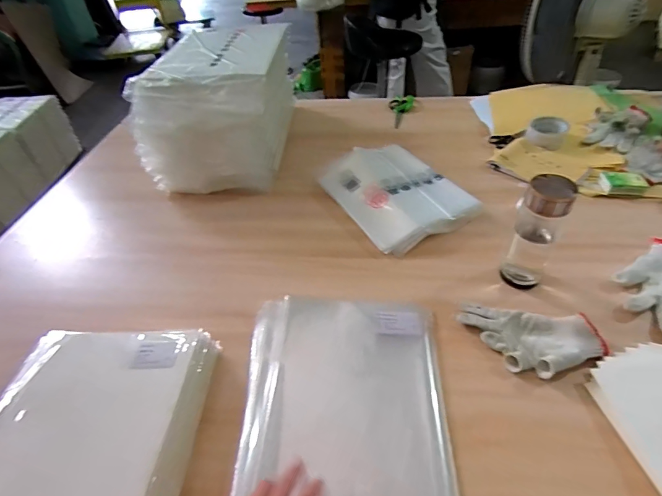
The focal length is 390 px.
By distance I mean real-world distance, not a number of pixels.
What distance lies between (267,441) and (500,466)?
284mm

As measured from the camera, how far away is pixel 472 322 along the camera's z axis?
1.957 ft

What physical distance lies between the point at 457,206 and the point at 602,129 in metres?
0.480

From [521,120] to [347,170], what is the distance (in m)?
0.502

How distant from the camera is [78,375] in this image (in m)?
0.554

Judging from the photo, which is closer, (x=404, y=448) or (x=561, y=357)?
(x=404, y=448)

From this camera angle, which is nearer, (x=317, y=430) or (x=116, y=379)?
(x=317, y=430)

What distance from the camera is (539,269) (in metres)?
0.618

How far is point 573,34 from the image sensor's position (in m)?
1.140

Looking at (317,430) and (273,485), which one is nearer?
(273,485)

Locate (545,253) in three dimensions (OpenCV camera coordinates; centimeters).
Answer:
(33.3, 0.8, 60.1)

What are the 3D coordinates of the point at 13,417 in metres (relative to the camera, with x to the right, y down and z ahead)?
(-0.406, 0.216, 0.494)

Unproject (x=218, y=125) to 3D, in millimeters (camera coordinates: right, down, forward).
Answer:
(-226, -245, 776)

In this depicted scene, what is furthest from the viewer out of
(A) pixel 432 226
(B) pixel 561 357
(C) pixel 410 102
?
(C) pixel 410 102

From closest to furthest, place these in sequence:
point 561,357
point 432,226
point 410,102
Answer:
1. point 561,357
2. point 432,226
3. point 410,102

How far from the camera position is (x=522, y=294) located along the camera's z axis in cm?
64.7

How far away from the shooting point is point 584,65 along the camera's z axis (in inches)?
47.16

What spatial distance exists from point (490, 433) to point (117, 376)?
52.8 centimetres

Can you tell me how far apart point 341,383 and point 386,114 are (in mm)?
852

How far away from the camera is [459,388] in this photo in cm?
53.3

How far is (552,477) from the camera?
0.453 m

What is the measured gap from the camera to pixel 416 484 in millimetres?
451

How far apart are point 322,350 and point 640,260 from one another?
1.834ft
